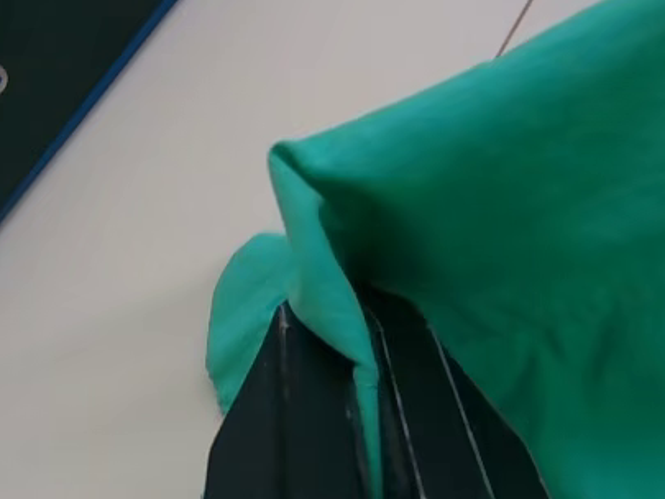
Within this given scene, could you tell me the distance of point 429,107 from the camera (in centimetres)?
7.2

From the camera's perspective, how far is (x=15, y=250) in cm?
30.9

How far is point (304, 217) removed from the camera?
7.2 cm

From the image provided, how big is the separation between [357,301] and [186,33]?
0.323 meters

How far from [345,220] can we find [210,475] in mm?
33

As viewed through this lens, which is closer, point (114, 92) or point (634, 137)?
point (634, 137)

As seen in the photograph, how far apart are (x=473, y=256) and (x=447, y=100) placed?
24 millimetres

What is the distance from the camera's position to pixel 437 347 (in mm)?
72

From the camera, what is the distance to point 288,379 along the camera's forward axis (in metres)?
0.066

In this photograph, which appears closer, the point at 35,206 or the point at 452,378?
the point at 452,378

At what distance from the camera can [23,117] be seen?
29.0 cm

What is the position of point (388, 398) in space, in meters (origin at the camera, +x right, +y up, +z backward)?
(0.005, -0.015, -0.067)

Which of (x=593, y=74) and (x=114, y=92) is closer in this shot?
(x=593, y=74)

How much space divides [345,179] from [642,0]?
0.118ft

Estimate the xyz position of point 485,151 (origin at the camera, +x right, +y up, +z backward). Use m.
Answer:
(0.017, 0.011, -0.076)

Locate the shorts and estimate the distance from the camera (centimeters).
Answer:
(562, 237), 8.6 centimeters

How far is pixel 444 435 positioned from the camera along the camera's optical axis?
64mm

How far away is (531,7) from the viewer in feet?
0.918
